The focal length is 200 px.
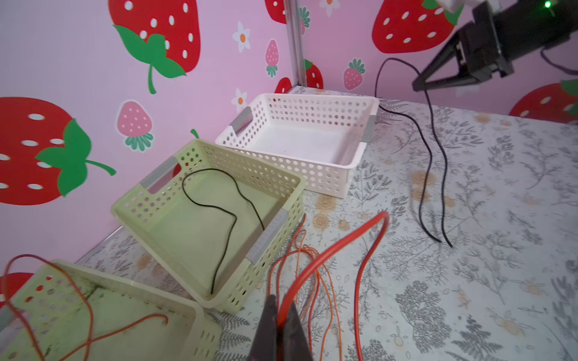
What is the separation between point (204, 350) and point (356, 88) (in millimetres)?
730

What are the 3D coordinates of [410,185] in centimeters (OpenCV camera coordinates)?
(23.7, -0.6, 36.6)

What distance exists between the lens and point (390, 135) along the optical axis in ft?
1.512

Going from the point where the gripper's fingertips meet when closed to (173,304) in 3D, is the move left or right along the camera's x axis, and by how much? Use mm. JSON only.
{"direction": "left", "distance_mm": 129}

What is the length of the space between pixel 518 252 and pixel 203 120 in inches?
25.25

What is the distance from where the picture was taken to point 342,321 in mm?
260

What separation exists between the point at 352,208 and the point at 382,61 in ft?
1.474

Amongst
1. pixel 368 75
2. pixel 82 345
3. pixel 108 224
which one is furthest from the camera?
pixel 368 75

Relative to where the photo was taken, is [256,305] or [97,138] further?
[97,138]

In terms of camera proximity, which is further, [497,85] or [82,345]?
[497,85]

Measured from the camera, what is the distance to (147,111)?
43.8cm

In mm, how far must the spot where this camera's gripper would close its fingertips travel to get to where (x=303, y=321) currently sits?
210

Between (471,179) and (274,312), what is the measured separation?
0.436 metres

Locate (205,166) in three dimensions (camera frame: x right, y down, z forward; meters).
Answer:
(-0.181, -0.051, 0.486)

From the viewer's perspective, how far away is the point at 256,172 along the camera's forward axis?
0.391 metres

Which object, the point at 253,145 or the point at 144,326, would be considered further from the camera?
the point at 253,145

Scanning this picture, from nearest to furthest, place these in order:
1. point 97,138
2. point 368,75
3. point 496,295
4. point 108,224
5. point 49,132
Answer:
point 496,295 < point 49,132 < point 97,138 < point 108,224 < point 368,75

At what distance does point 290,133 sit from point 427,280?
406mm

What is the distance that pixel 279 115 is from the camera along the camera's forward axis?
553 mm

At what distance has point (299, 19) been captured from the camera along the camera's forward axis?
0.635 metres

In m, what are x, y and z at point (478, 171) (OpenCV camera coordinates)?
(0.352, -0.030, 0.358)

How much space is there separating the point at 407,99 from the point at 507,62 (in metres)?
0.372

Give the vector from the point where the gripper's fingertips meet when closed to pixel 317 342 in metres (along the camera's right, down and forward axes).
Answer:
(0.047, 0.127, 0.157)

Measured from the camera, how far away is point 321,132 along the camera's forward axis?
51.3cm

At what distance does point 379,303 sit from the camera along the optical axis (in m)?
0.264

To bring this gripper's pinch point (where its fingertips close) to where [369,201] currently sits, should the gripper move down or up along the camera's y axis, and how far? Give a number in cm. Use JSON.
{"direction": "up", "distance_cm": 3.1}

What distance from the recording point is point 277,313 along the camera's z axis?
79mm
